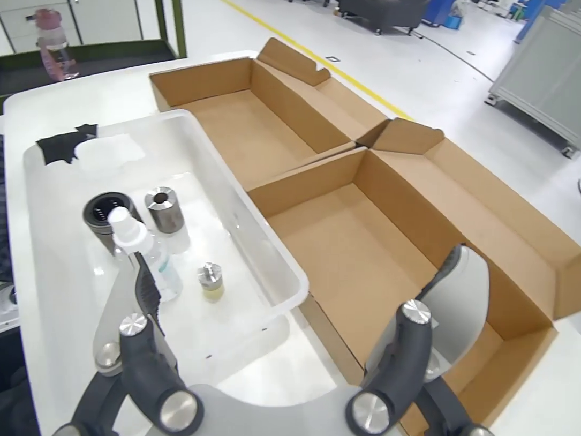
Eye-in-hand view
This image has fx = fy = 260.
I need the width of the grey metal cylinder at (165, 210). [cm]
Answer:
The grey metal cylinder at (165, 210): about 3.5 centimeters.
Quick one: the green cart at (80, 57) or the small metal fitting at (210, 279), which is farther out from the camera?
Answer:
The green cart is farther.
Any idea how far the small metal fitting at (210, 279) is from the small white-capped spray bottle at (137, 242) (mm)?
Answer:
Estimated: 86 millimeters.
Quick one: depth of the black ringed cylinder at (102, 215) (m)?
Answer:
0.290 meters from the camera.
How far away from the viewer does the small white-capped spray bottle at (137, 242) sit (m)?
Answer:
Estimated at 0.205 meters.
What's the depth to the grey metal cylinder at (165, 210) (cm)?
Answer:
Depth: 30.9 centimeters.
